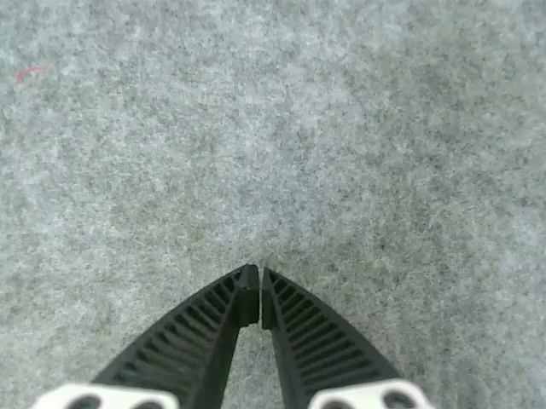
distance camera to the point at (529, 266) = 0.15 m
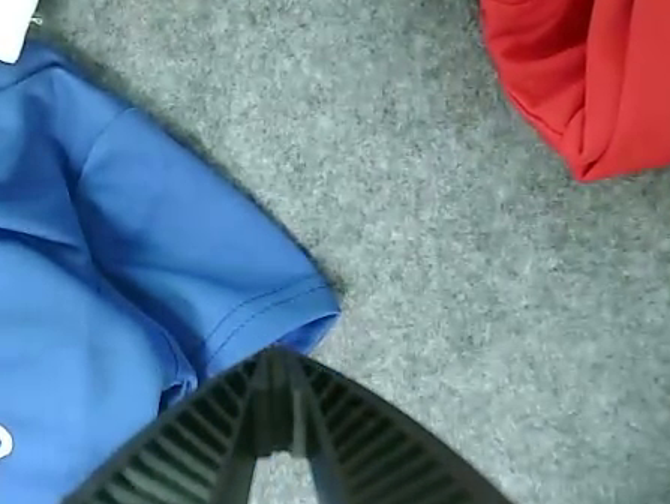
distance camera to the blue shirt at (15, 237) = 0.21 m
